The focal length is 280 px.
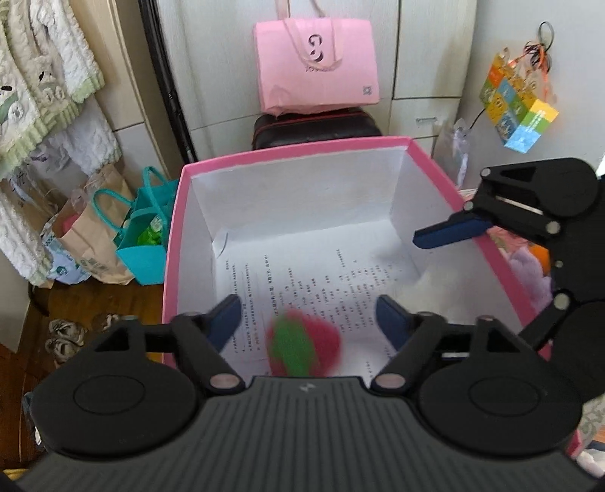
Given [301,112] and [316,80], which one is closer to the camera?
[316,80]

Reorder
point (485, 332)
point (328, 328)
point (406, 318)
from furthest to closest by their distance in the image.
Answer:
point (328, 328)
point (406, 318)
point (485, 332)

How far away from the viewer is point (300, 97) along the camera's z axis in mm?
666

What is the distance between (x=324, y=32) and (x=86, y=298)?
1331 mm

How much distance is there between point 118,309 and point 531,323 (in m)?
1.222

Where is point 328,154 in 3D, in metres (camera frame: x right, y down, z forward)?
(0.020, -0.067, 0.234)

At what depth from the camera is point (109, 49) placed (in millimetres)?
575

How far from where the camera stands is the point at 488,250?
0.159 meters

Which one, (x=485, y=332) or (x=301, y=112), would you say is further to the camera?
(x=301, y=112)

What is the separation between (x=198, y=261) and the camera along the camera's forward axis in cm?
21.2

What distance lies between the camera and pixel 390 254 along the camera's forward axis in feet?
0.921

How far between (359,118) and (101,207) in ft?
2.682

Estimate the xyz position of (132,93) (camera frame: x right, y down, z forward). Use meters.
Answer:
(-0.575, -0.463, 0.722)

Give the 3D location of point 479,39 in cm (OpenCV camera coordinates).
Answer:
(64.5, -71.9, 70.6)

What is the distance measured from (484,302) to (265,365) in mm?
175

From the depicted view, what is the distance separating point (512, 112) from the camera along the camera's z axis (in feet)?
1.944

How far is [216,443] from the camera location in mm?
37

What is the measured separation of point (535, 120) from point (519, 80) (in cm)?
12.3

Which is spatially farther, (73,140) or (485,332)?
(73,140)

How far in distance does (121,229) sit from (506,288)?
90.4 cm

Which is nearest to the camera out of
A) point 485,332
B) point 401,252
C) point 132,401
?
point 132,401

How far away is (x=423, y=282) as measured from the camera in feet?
0.828

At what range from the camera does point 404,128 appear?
100.1 centimetres
